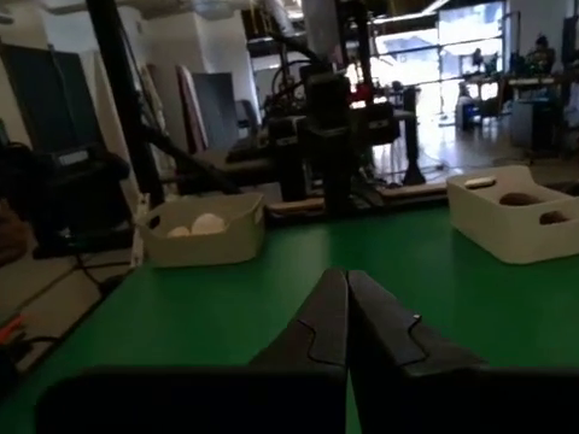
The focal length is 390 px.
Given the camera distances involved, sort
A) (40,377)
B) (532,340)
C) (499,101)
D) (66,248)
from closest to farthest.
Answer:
(532,340)
(40,377)
(66,248)
(499,101)

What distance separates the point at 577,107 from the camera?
407.5 centimetres

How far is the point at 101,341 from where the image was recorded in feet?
1.557

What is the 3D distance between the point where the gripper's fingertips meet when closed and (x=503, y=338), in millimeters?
329

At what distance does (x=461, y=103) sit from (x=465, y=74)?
0.327m

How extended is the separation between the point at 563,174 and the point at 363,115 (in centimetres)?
354.0

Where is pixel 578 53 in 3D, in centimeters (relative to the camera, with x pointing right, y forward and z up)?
(307.2, 399.3, 174.0)

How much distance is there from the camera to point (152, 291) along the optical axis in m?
0.588

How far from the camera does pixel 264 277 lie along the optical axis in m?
0.571

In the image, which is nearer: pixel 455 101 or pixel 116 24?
pixel 116 24

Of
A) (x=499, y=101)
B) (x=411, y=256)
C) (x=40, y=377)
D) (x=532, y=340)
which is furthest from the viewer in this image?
(x=499, y=101)

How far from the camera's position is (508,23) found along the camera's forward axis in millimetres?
4293

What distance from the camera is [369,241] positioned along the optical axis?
25.00 inches

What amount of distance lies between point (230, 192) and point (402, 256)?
0.385 meters

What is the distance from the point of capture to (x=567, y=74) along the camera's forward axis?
400.6 centimetres

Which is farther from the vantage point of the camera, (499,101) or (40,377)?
(499,101)

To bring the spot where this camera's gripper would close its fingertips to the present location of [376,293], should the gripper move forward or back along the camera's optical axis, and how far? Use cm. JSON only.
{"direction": "back", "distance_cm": 2.1}

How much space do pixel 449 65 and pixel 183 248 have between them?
4744 millimetres

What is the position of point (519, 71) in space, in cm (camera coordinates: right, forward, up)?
(263.9, 435.8, 167.0)

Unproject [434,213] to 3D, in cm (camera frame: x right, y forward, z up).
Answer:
(26.4, 70.1, 0.5)

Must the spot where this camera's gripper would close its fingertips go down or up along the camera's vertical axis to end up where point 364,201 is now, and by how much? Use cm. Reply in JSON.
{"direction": "up", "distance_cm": 4.9}

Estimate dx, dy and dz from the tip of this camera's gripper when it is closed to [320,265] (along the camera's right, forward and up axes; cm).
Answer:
(2.9, 46.7, -5.3)

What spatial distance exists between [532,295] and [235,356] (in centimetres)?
32.7

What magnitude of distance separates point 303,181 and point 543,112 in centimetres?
401.2

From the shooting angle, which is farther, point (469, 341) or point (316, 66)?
point (316, 66)

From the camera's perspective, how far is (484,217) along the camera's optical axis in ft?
1.688

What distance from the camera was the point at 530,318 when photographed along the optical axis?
381mm
